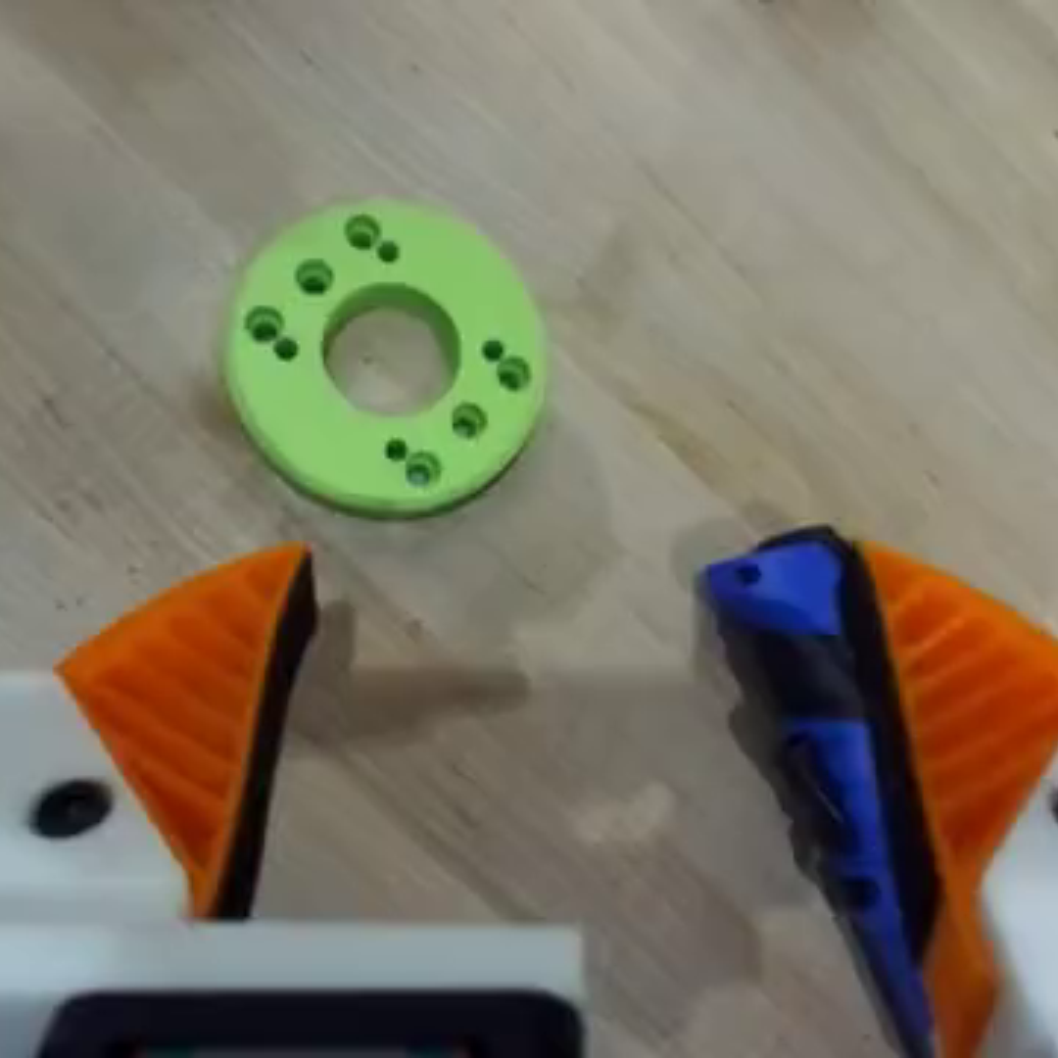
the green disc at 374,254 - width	88 millimetres
